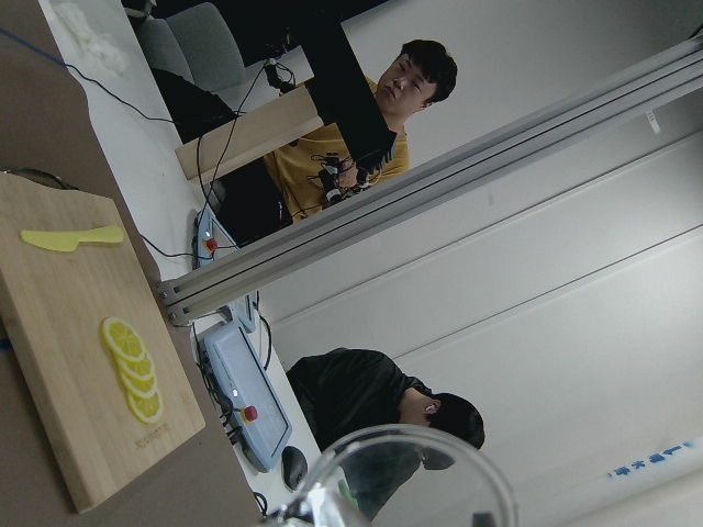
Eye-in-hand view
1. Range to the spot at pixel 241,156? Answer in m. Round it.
~1.37 m
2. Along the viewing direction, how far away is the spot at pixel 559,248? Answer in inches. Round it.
~101 in
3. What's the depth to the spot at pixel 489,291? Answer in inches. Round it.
~102 in
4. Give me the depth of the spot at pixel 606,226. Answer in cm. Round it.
~253 cm
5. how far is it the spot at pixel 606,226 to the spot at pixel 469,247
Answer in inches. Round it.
~27 in
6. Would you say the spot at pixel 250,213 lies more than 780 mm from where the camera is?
yes
